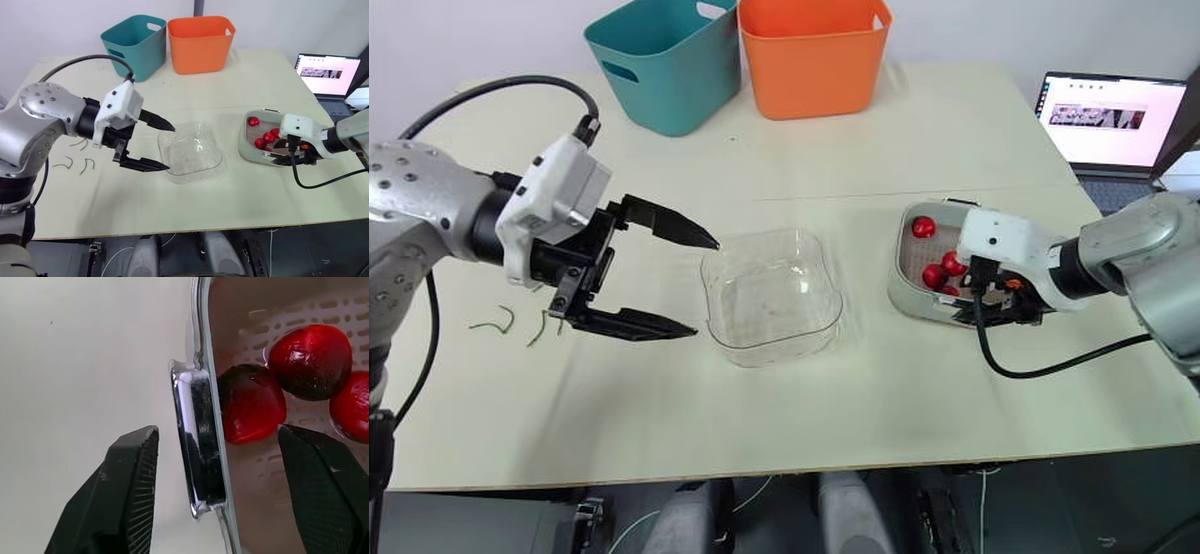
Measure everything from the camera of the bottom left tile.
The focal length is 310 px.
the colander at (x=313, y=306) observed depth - 14.5 centimeters
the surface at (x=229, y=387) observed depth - 11.2 centimeters
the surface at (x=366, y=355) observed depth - 14.3 centimeters
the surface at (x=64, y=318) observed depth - 15.7 centimeters
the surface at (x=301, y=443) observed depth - 8.9 centimeters
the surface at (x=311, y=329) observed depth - 11.5 centimeters
